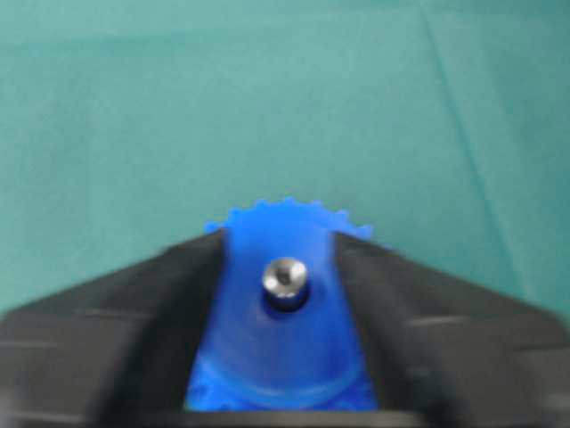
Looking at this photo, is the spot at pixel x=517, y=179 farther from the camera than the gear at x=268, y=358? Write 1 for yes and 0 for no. 1
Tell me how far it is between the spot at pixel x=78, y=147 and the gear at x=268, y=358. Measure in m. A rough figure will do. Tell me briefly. About 0.14 meters, straight-line.
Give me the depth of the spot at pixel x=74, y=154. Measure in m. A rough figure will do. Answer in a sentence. I'd estimate 0.24 meters.
